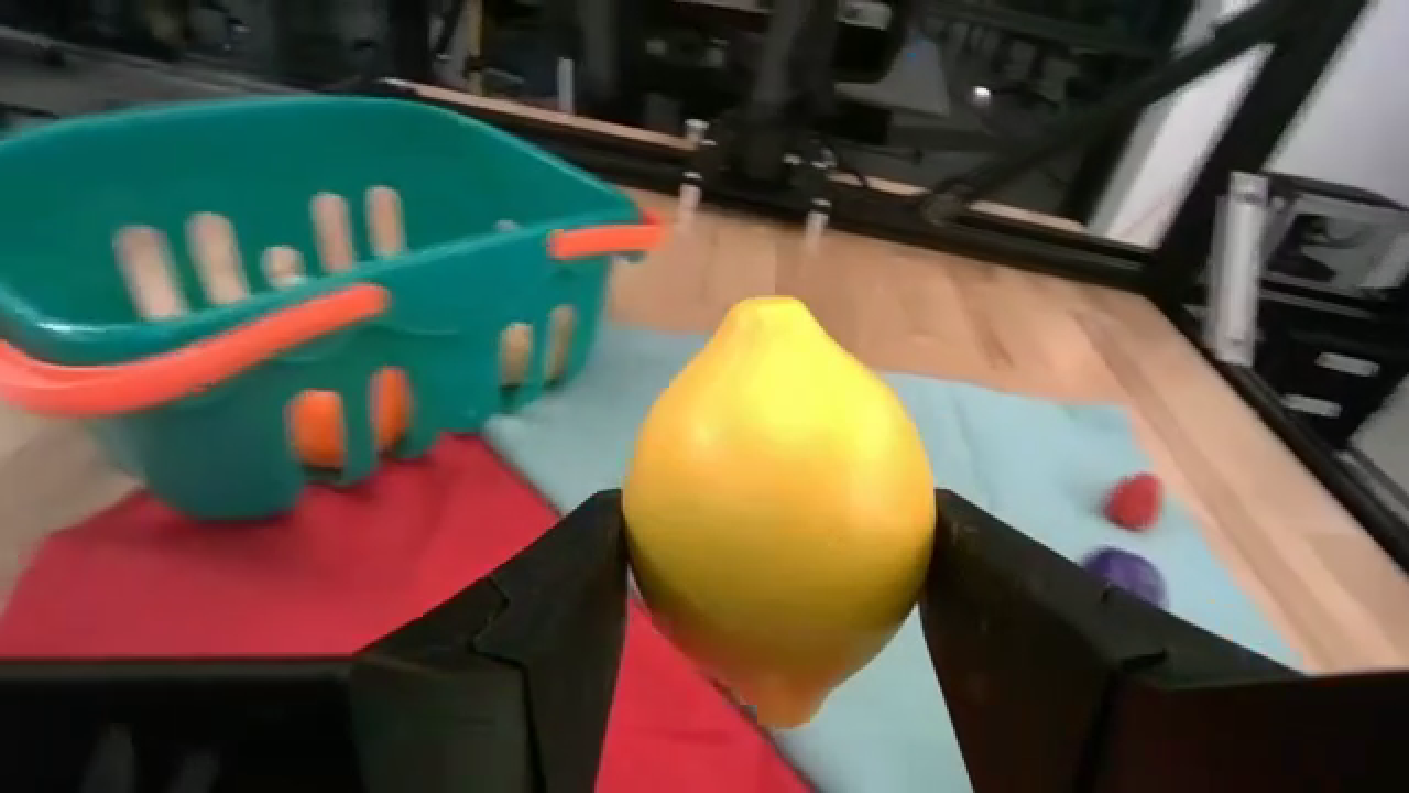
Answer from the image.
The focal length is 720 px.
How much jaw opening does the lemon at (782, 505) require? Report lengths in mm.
43
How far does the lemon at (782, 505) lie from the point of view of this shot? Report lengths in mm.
84
